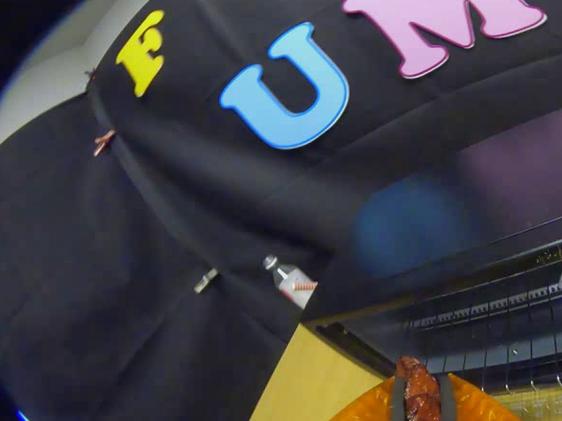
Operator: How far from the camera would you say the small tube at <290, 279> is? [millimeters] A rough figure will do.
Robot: About 603 mm from the camera.
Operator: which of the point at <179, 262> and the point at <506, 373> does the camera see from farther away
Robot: The point at <179, 262>, by depth.
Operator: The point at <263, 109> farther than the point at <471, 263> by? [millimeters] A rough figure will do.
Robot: 635 mm more distance.
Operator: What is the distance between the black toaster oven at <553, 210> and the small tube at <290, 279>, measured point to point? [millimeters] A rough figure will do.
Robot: Around 521 mm, point to point.
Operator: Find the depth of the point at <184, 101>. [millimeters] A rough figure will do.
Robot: Around 890 mm.
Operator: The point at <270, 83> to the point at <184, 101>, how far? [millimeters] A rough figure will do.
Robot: Estimated: 313 mm.
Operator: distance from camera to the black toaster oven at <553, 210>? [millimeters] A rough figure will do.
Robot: That's 124 mm.
